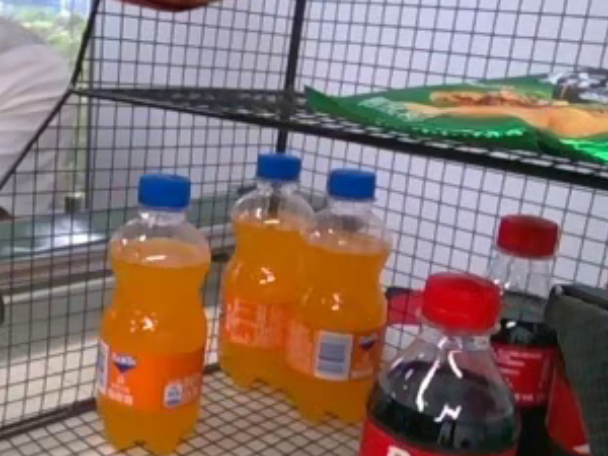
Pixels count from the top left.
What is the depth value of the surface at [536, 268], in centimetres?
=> Estimated at 38.2 centimetres.
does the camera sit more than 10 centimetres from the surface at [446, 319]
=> yes
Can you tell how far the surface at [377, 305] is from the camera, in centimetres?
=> 52.1 centimetres, roughly.
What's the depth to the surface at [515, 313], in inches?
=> Its depth is about 16.1 inches.
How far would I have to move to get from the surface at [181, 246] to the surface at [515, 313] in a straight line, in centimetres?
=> The distance is about 17.6 centimetres.
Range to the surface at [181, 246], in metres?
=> The surface at [181, 246] sits about 0.436 metres away.
